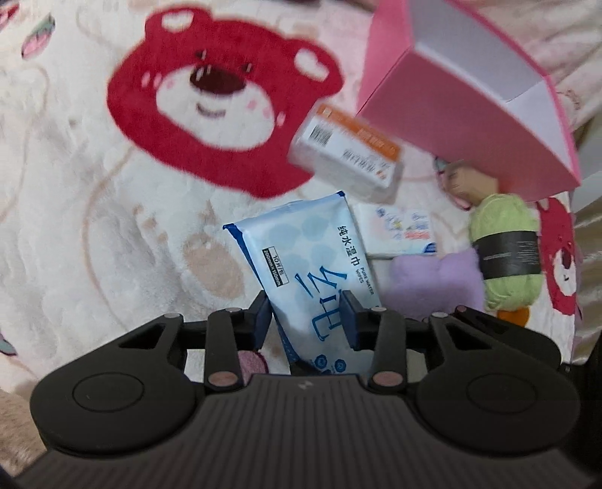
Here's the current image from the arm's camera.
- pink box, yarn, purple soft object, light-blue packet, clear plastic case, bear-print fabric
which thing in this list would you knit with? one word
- Yarn
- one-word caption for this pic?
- Bedspread
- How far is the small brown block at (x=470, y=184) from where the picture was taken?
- The camera is 0.284 meters from the small brown block at (x=470, y=184).
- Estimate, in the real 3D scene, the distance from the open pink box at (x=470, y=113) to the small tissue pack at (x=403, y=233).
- I'd say 0.130 meters.
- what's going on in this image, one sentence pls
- A black gripper is reaching toward a light-blue packet on a pale bear-print cover, with a pink box, a ball of green yarn and other small items nearby.
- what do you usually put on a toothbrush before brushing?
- Toothpaste
